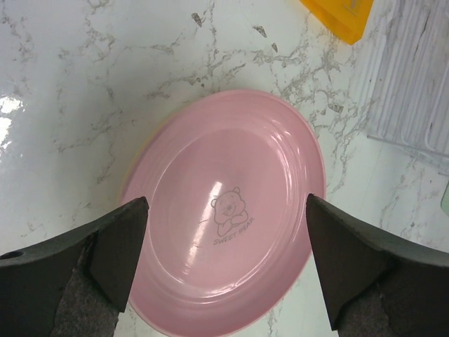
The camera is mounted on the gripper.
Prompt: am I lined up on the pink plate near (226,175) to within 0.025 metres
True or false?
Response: False.

